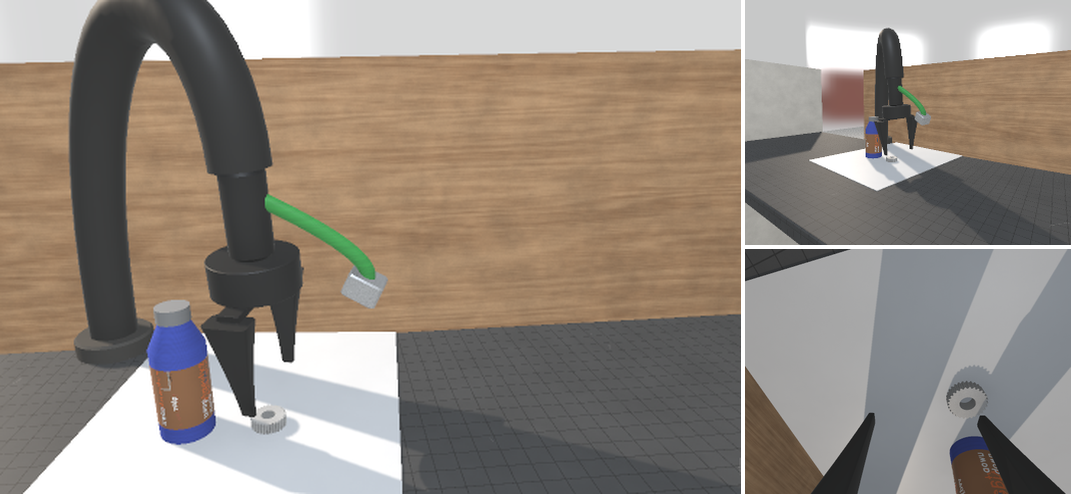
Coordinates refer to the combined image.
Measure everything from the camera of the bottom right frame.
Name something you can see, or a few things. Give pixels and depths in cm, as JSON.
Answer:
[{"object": "gear", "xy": [969, 406], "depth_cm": 13.2}]

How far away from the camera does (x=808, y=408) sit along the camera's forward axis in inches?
6.27

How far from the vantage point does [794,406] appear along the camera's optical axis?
16.1cm

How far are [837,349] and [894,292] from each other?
66mm

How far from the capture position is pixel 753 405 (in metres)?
0.403

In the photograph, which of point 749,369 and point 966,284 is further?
point 749,369

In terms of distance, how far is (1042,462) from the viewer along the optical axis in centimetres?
16.3

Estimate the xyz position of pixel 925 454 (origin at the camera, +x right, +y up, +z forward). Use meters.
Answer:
(0.020, -0.095, 0.174)

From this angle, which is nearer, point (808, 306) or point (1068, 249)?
point (1068, 249)

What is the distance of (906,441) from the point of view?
0.550 ft

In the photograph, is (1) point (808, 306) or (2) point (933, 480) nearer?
(1) point (808, 306)

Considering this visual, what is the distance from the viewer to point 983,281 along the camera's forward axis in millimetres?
97

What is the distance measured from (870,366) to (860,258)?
0.076m

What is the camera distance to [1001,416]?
142 mm

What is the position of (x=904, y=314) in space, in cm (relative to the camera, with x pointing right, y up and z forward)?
(-0.3, 4.1, 11.0)

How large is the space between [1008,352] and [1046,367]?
32 mm

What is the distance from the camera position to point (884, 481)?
20.6 cm

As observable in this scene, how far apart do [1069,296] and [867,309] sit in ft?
0.437
